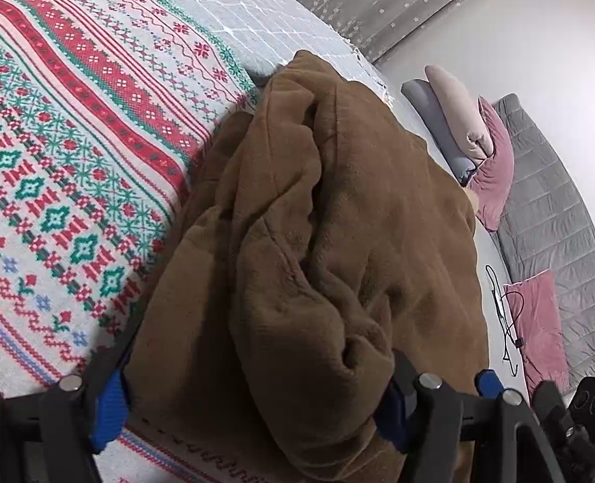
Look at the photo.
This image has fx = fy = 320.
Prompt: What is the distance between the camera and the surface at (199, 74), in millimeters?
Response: approximately 206 millimeters

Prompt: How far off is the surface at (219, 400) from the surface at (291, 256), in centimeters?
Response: approximately 5.3 centimeters

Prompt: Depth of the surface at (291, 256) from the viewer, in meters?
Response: approximately 0.097 meters

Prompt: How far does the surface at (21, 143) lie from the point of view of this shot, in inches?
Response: approximately 3.6 inches

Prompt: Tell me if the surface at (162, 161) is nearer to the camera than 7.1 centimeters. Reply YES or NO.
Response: NO

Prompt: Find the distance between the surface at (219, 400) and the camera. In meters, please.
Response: approximately 0.090 meters

